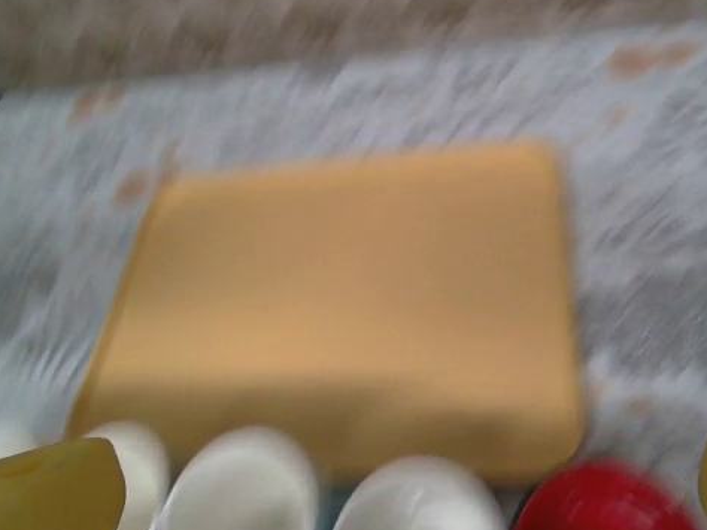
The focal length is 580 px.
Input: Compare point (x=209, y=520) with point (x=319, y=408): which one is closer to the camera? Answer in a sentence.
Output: Point (x=209, y=520) sits closer.
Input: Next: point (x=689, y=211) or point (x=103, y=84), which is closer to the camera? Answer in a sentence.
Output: The closer one is point (x=689, y=211).
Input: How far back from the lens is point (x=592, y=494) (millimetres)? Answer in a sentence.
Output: I'd estimate 279 millimeters.
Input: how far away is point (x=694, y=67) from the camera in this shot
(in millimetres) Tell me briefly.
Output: Depth: 471 millimeters.
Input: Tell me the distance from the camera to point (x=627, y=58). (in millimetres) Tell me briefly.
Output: Looks like 500 millimeters.
